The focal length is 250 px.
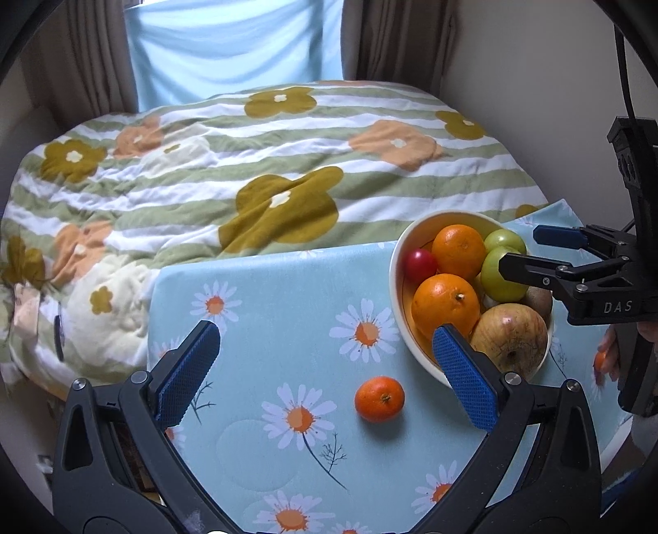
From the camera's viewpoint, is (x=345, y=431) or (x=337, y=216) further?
(x=337, y=216)

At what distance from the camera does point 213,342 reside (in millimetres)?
99

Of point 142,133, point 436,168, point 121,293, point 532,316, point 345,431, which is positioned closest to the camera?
point 532,316

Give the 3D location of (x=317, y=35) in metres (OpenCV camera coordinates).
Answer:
(-0.054, -1.122, 0.968)

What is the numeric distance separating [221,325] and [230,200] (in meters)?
0.41

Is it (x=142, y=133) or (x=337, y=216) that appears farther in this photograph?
(x=142, y=133)

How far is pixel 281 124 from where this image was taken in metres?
0.73

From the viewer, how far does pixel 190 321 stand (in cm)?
21.3

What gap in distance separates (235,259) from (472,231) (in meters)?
0.25

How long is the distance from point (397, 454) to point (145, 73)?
161.3 cm

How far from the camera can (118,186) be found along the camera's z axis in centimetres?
58.6

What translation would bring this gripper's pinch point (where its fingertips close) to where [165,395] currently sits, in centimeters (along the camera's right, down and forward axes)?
(-5.1, 1.1, -7.2)

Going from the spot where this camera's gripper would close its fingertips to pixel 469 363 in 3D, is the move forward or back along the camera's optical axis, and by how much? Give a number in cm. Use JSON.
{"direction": "back", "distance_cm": 5.5}

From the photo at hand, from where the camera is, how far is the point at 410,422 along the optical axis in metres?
0.17

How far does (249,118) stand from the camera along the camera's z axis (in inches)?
29.52

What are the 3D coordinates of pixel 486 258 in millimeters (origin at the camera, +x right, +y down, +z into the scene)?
(144, 7, 199)

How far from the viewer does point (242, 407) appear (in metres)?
0.17

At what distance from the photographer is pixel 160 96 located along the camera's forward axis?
949mm

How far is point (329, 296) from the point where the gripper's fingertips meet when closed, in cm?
10.7

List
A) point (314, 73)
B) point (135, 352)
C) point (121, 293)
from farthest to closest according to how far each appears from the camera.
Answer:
1. point (314, 73)
2. point (121, 293)
3. point (135, 352)

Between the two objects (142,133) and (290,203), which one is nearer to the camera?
(290,203)

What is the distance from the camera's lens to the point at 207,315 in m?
0.22

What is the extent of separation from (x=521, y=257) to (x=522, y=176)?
28.86 inches

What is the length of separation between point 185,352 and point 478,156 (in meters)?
0.88

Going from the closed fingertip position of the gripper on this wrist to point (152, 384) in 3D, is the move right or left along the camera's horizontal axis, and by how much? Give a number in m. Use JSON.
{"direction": "left", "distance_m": 0.056}

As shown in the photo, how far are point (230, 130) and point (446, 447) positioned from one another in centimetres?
89.1

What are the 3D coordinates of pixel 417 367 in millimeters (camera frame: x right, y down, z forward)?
(80, 104, 199)
